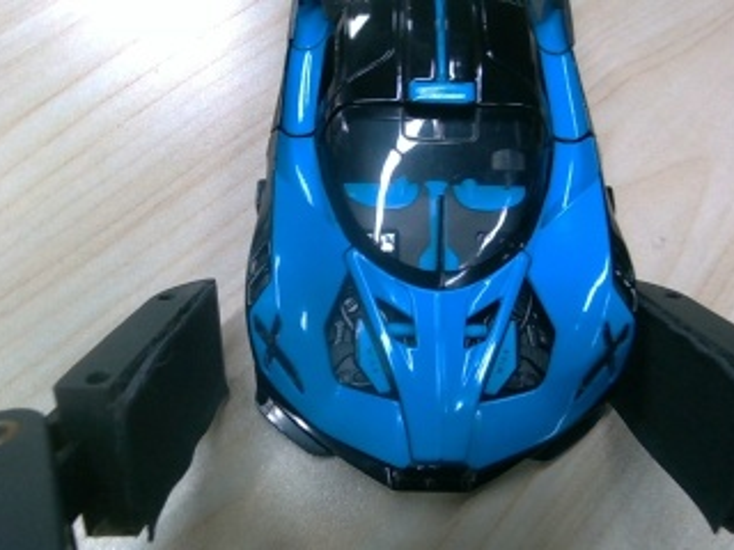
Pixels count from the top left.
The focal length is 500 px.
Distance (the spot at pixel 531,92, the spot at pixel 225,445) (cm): 8.9
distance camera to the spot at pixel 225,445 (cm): 10.0
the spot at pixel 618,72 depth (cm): 13.7
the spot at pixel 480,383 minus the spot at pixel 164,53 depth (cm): -6.3
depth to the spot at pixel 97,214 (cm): 11.8
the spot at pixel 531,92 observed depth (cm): 8.8
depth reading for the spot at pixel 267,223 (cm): 8.2
